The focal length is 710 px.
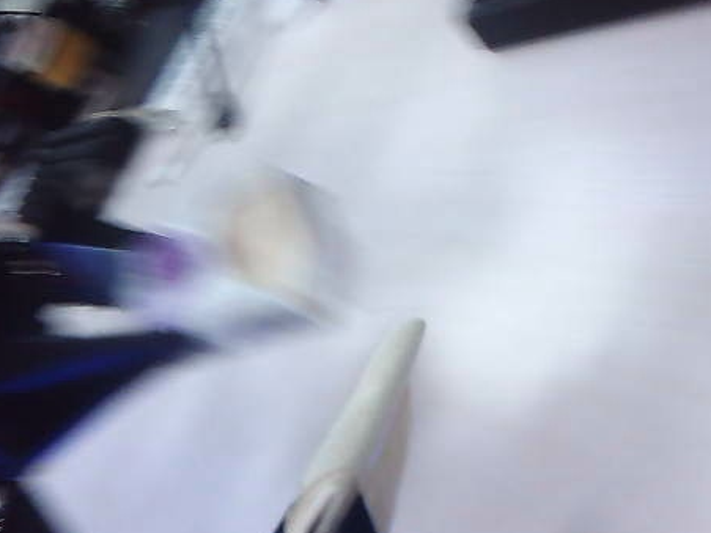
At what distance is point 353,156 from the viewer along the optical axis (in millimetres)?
419

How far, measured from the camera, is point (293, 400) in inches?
14.03

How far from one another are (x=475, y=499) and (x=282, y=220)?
4.54 inches

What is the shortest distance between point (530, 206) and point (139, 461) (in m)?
0.296

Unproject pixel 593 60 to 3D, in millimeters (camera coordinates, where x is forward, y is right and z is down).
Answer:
(298, 102, -88)

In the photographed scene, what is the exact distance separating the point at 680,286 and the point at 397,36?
0.281 meters

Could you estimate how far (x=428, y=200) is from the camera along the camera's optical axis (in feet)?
1.129

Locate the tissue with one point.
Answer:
(365, 426)

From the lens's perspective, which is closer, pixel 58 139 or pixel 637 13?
pixel 637 13

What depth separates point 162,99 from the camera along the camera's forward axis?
0.721 metres

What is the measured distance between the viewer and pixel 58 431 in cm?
27.6

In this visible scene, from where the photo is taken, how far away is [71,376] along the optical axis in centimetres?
25.8

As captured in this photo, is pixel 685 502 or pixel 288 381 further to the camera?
pixel 288 381

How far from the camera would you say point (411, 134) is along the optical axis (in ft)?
1.254

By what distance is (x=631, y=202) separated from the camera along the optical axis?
251 millimetres

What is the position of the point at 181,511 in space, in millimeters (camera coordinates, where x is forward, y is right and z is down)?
(389, -90, 127)

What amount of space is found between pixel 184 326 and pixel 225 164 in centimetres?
34.6

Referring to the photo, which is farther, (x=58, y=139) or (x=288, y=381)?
(x=58, y=139)
